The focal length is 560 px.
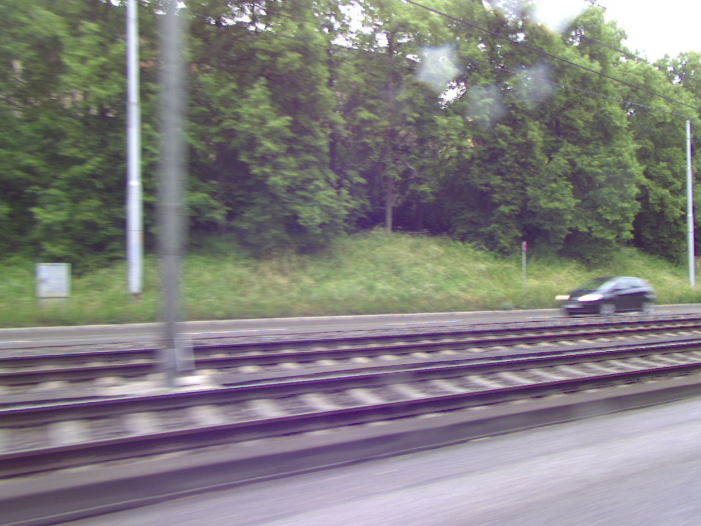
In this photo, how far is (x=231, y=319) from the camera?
59.6ft

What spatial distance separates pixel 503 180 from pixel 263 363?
2445 cm

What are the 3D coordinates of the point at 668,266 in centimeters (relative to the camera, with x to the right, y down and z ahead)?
(2096, 24, 3672)

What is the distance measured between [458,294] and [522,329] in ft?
34.1

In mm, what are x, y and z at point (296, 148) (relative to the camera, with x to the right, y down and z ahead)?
(-2351, -4813, 24544)

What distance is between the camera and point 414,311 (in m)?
22.0

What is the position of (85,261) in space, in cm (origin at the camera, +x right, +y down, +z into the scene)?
(-895, -3, 1891)

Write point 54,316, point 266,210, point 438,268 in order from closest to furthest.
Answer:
point 54,316 → point 266,210 → point 438,268

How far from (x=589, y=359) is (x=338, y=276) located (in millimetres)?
14312

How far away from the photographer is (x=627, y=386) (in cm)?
657

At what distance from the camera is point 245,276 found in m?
21.1

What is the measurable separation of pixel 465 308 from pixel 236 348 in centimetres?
1496

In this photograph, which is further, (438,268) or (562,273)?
(562,273)

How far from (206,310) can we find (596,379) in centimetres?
1326

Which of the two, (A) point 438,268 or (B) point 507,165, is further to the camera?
(B) point 507,165

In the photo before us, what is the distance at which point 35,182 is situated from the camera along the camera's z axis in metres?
19.6

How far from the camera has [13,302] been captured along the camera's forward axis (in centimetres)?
1605

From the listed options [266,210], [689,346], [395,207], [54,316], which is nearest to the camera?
[689,346]

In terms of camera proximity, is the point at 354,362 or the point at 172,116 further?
the point at 354,362

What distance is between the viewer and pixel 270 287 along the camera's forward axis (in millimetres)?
20833

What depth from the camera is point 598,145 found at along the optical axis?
3330cm

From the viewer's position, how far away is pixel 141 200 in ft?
65.5

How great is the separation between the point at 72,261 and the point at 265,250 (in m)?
7.22
